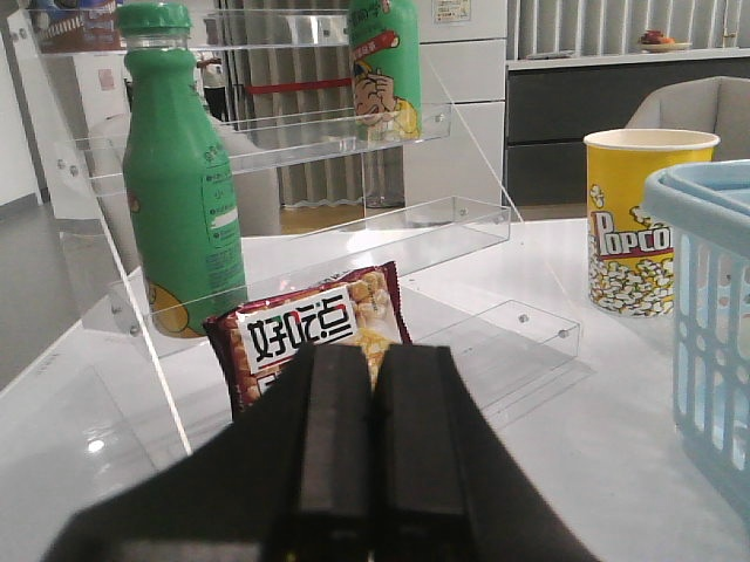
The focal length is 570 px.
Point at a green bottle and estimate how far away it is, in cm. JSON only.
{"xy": [179, 198], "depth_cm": 35.0}
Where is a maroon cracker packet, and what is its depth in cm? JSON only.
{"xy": [314, 334], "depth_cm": 37.0}
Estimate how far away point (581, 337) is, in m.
0.557
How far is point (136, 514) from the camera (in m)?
0.062
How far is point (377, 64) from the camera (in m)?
0.521
